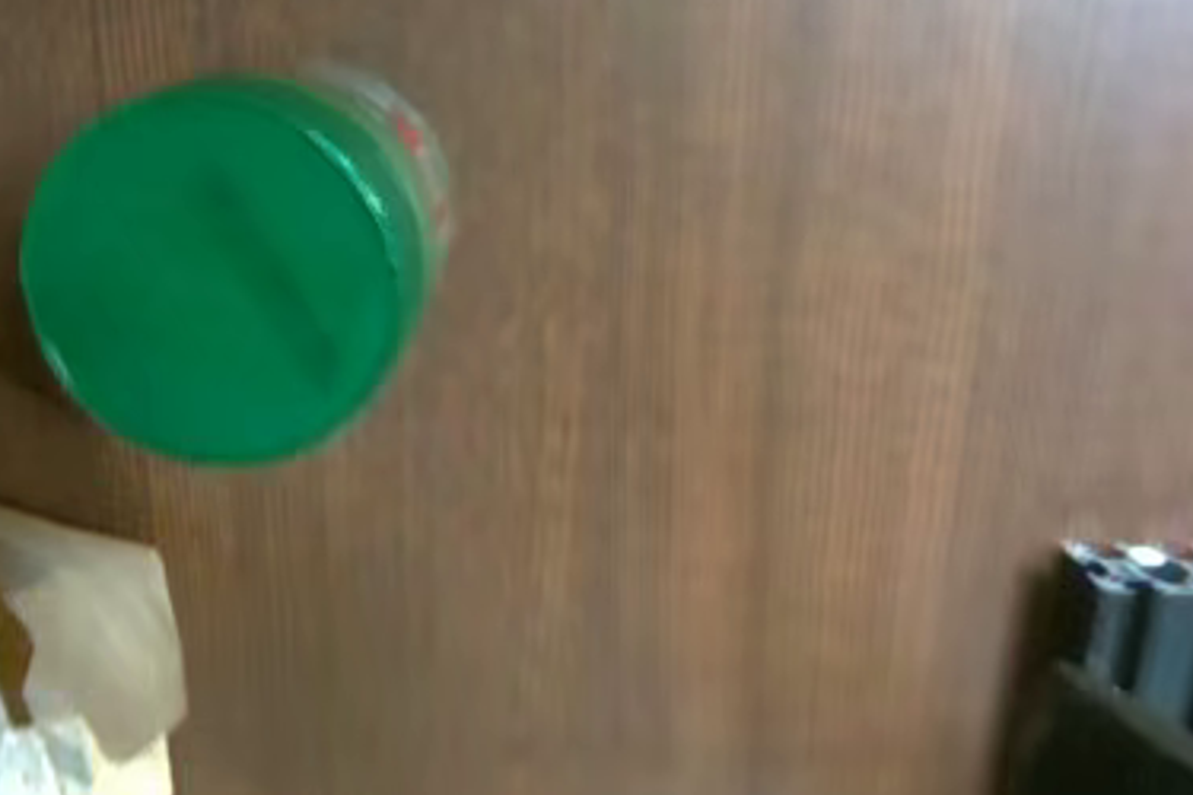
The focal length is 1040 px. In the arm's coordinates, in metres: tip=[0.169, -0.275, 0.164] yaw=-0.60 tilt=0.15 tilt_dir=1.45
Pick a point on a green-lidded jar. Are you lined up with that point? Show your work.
Green-lidded jar: pixel (233, 246)
Spot straight below the gripper: (542, 286)
Offset right in the image ≈ -0.049 m
Offset up in the image ≈ 0.026 m
Image right, in the arm's axes = (cos(yaw), sin(yaw)) = (cos(-0.60), sin(-0.60)) = (0.825, -0.565)
Image up, in the arm's axes = (-sin(yaw), cos(yaw)) = (0.565, 0.825)
Move = offset right * image right + offset up * image up = -0.049 * (0.825, -0.565) + 0.026 * (0.565, 0.825) = (-0.026, 0.049) m
Target = tip + move = (0.169, -0.275) + (-0.026, 0.049) = (0.143, -0.226) m
Length of the move = sqrt((-0.026)^2 + 0.049^2) = 0.055 m
Lined up (within 0.02 m)? 0.055 >= 0.02, so no
